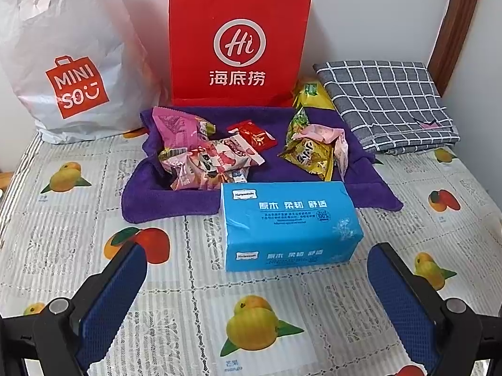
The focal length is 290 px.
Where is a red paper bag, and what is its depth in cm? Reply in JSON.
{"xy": [237, 23], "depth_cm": 41.4}
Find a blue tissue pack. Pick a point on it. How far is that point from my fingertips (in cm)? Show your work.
Where the fingertips would meet: at (256, 241), depth ≈ 13.1 cm
Blue tissue pack: at (276, 223), depth ≈ 29.9 cm
Ahead = object depth − fingertip depth = 29.9 − 13.1 = 16.8 cm
Right of the fingertips ≈ 2.1 cm
Down from the fingertips ≈ 2.6 cm
Total distance = √(ahead² + right² + down²) = √(16.8² + 2.1² + 2.6²) = 17.1 cm
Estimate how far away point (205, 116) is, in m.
0.502
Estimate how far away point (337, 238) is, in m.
0.301
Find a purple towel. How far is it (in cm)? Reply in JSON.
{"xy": [150, 198], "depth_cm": 33.7}
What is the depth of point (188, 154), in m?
0.364
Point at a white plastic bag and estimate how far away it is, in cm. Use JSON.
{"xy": [69, 46], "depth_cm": 32.5}
